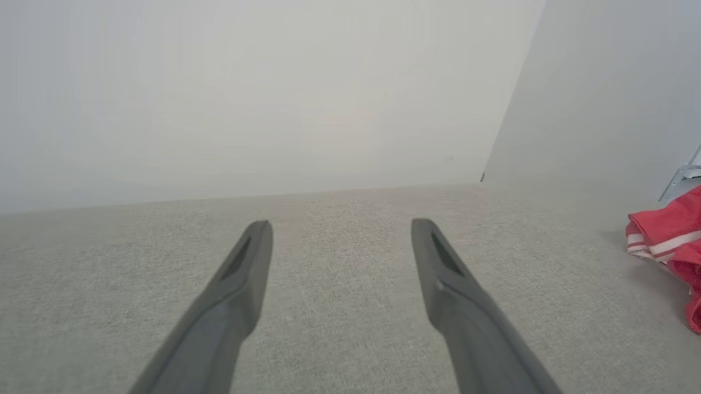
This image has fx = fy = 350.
Note to self: check how much farther the surface at x=74, y=288 is from the camera than the surface at x=106, y=375.
Answer: About 0.049 m.
Note to self: check how much farther the surface at x=606, y=327 is from the camera than the surface at x=421, y=364.
Answer: About 0.036 m.
Note to self: check how much farther the surface at x=65, y=238 is from the camera than the surface at x=76, y=322.
Answer: About 0.071 m.
